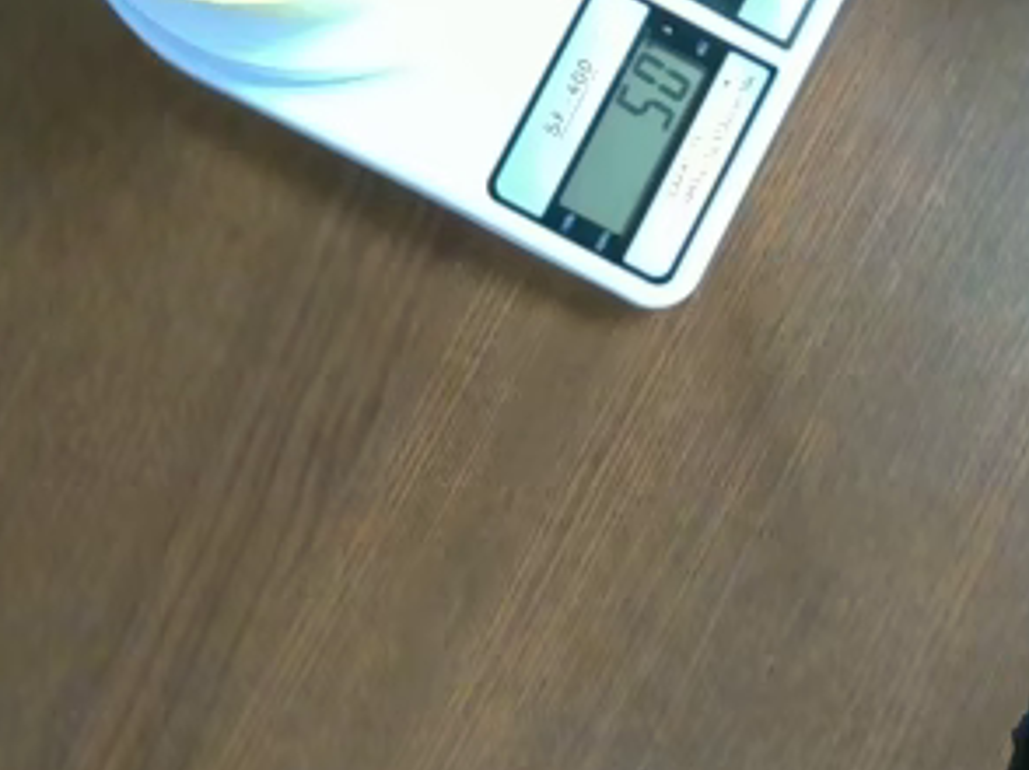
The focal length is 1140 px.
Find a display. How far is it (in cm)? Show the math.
Pixel: (635, 127)
Edges: (591, 222), (675, 53)
Size in pixels = √((675 - 591)² + (222 - 53)²) = 189 px
Physical size ≈ 5.1 cm
Depth = focal length × physical size / size in pixels = 1140 × 5.1 / 189 = 30.8 cm
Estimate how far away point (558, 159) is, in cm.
30.5
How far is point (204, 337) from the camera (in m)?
0.328
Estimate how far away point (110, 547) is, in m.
0.325
